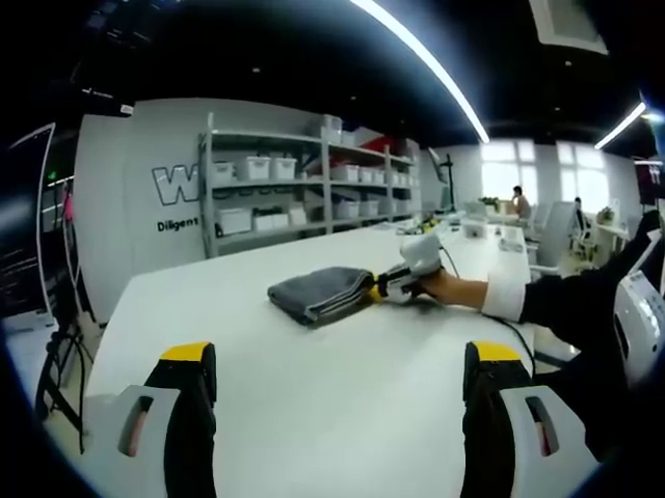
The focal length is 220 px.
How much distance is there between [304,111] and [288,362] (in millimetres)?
3830

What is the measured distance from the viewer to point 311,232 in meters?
3.462

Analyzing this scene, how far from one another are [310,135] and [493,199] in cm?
352.0

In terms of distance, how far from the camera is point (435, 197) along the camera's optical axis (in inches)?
201.63

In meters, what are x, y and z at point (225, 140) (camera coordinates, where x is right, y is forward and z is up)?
(-1.237, 2.034, 1.220)

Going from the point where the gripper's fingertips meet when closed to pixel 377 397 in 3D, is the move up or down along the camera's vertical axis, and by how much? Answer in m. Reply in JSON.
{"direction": "down", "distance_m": 0.121}

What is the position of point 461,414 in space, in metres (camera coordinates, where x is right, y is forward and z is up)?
(0.135, 0.158, -0.178)

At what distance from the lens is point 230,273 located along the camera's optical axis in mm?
735

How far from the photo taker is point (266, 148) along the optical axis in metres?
2.706

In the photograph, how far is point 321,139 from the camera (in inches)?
103.41

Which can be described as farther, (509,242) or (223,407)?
(509,242)

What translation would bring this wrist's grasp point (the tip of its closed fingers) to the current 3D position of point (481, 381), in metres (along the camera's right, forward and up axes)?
(0.062, -0.060, -0.004)

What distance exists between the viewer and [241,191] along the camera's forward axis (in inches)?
103.49

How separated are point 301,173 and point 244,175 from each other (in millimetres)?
957

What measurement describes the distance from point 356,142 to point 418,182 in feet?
6.318

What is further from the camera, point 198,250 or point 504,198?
point 504,198

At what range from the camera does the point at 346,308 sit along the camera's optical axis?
1.472 ft

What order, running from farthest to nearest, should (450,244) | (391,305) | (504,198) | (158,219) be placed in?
1. (504,198)
2. (158,219)
3. (450,244)
4. (391,305)

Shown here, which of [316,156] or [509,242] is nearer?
[509,242]

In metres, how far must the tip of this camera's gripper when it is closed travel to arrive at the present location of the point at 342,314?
0.310

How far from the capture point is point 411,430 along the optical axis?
0.514ft

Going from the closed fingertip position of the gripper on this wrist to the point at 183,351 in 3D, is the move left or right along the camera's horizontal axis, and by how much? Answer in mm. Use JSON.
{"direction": "left", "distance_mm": 83}

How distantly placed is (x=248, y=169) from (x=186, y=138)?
107.9cm

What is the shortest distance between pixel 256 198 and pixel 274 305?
8.645 feet

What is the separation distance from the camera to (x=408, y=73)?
7.607 ft

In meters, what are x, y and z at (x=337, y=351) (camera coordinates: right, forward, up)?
(0.001, 0.310, -0.154)

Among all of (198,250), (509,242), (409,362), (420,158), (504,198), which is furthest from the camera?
(420,158)
